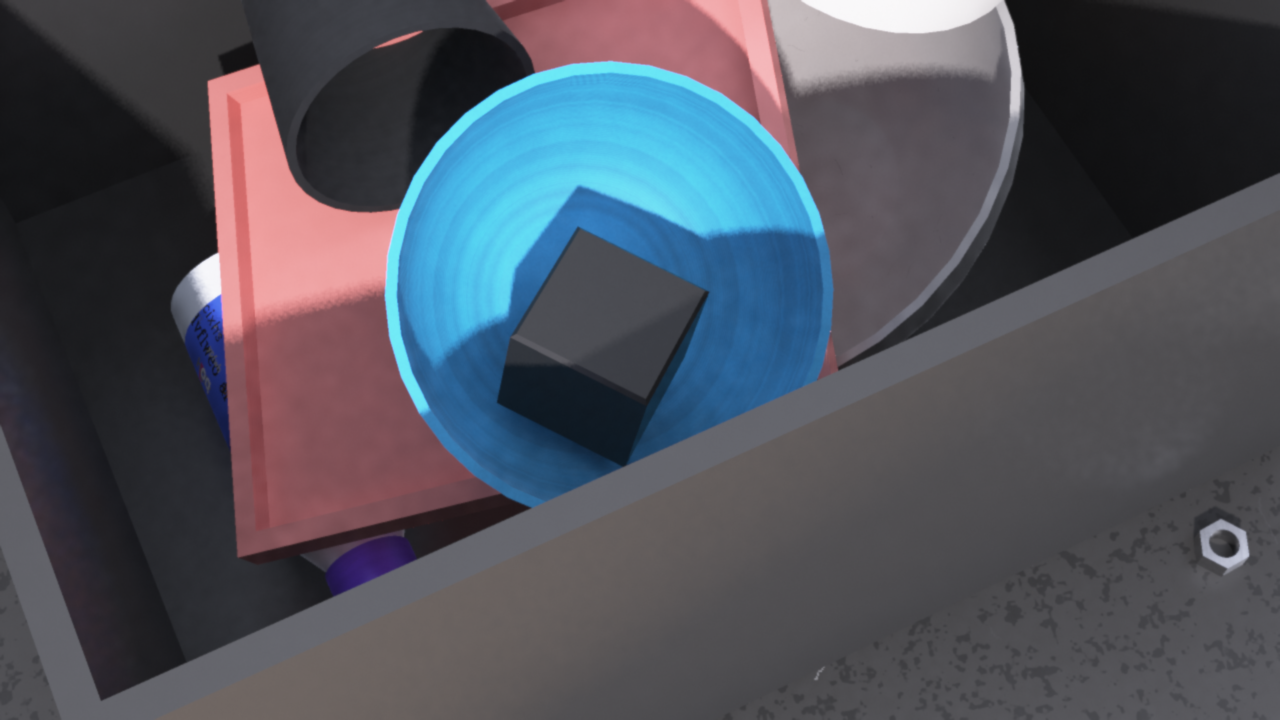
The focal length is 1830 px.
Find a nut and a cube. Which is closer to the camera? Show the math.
Nut: pixel (1229, 537), depth ≈ 64.4 cm
Cube: pixel (600, 346), depth ≈ 49.2 cm
Depths: 49.2 < 64.4
Answer: cube
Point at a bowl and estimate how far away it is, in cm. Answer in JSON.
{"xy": [634, 192], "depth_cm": 54.8}
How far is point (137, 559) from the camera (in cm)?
60.8
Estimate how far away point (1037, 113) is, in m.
0.73
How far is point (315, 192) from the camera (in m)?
0.57
